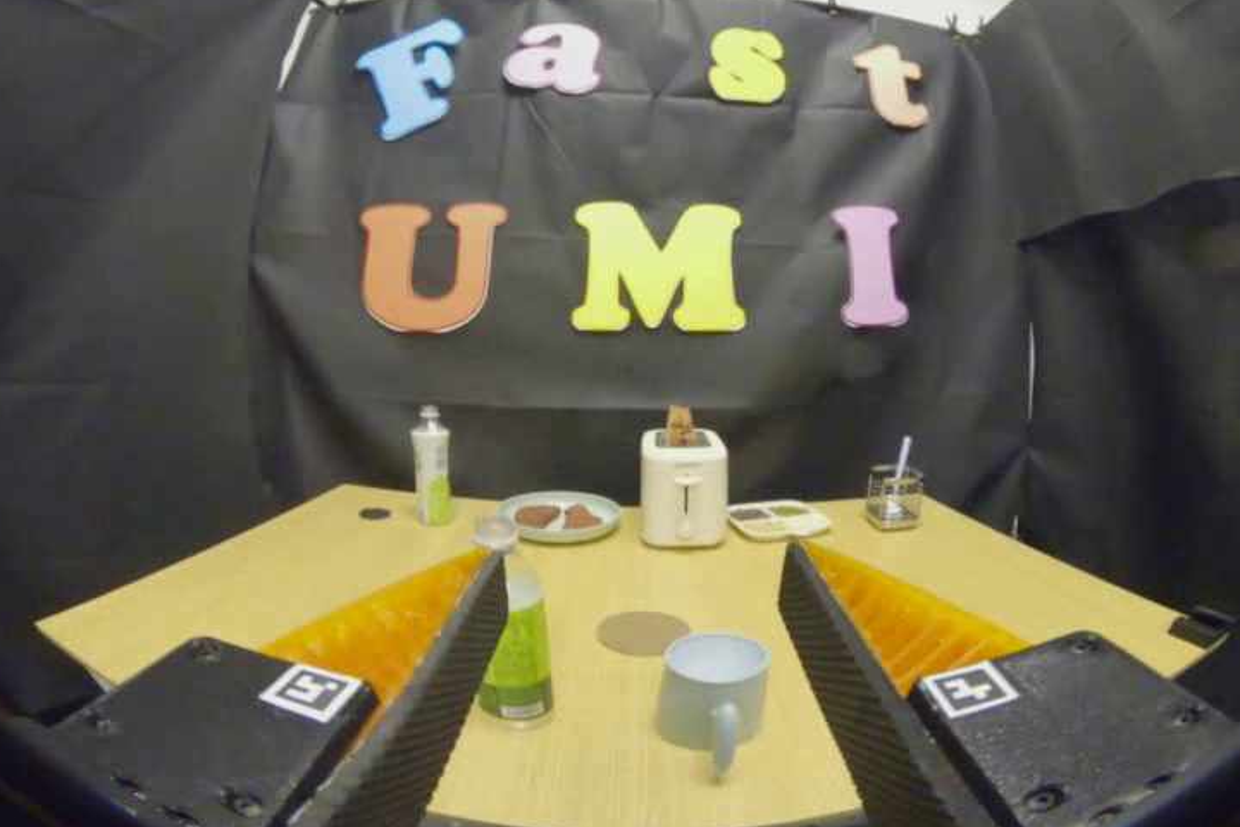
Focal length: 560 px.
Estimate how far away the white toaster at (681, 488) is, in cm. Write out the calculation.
Physical span ≈ 12.1 cm
Endpoints: (641, 488), (727, 488)
Apparent span = 727 - 641 = 86 px
Depth = focal length · physical span / apparent span = 560 · 12.1 / 86 = 78.8 cm
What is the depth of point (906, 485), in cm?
78.9
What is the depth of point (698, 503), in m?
0.74
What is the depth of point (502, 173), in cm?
108.5
